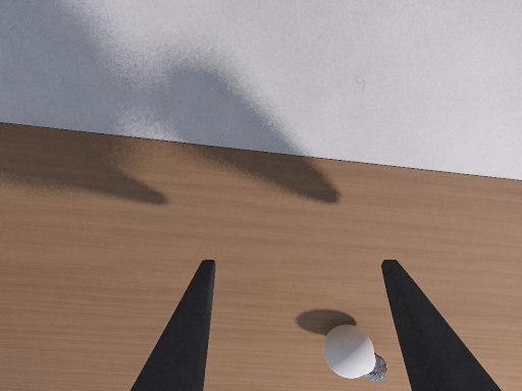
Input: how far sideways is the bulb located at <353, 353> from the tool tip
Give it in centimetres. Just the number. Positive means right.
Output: +3.8
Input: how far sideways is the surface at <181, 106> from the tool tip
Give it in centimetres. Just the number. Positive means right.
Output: -4.3
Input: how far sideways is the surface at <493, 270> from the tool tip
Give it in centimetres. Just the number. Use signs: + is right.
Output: +10.9
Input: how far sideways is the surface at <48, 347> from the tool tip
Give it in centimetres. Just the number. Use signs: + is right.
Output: -16.9
